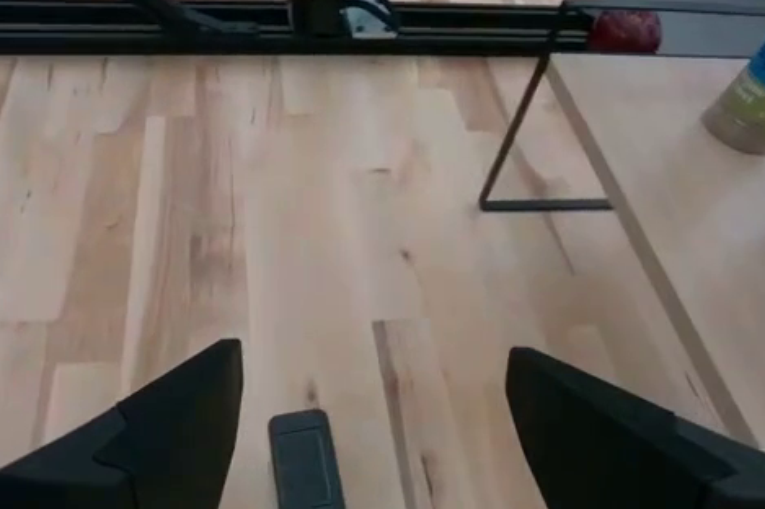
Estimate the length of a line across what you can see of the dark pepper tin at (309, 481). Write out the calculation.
Actual size ≈ 3.2 cm
Edge pixels: (274, 485), (340, 478)
Size in the image = √((340 − 274)² + (485 − 478)²) = 66 px
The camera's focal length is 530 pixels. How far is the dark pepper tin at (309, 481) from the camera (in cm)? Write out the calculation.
Distance = focal length × actual size ÷ size in the image = 530 × 3.2 ÷ 66 = 25.7 cm
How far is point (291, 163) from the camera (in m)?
0.483
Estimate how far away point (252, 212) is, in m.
0.447
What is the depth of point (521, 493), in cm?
33.9
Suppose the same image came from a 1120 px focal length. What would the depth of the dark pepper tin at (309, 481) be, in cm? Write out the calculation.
Distance = focal length × actual size ÷ size in the image = 1120 × 3.2 ÷ 66 = 54.3 cm
